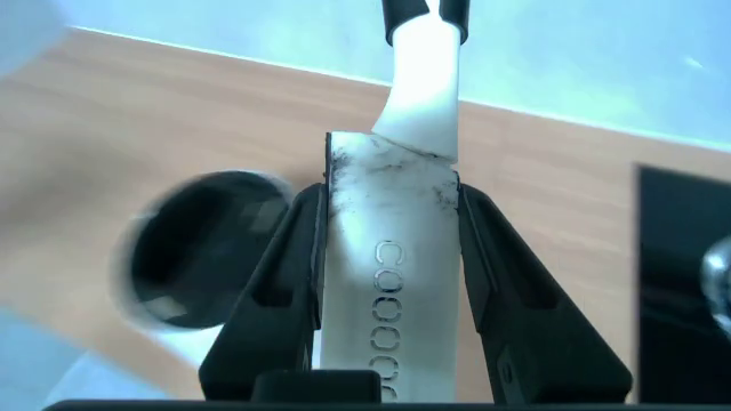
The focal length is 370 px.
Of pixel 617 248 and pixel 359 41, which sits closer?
pixel 617 248

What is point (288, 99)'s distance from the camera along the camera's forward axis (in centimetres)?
75.7

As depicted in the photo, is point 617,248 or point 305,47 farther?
point 305,47

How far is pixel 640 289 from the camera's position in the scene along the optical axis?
1.539 ft

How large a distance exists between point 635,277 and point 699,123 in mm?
287

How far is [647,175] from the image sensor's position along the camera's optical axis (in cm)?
58.4

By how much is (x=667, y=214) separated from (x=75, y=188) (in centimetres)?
95.5

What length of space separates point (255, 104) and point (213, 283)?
1.841 ft

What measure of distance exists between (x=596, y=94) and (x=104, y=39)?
1150 mm

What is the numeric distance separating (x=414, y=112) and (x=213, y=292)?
0.757ft

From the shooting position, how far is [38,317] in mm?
498

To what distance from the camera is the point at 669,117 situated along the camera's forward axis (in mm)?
577

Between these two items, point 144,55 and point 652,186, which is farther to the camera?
point 144,55

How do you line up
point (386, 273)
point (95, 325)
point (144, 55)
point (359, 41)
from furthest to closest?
point (144, 55) → point (359, 41) → point (95, 325) → point (386, 273)

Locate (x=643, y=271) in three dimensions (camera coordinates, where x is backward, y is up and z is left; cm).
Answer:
(-48.4, -8.6, -36.6)

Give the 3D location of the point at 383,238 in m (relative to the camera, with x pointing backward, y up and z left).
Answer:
(-0.117, -0.010, -0.006)

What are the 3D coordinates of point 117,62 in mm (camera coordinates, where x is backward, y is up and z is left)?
(-930, 361, 621)

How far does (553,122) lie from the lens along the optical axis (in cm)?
65.8

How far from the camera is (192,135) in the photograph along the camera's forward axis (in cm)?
72.1

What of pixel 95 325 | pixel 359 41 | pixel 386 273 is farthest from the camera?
pixel 359 41

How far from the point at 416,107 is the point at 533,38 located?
1.796 ft

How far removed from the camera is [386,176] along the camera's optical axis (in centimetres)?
12.0

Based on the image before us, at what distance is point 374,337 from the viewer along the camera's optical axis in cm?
11.6
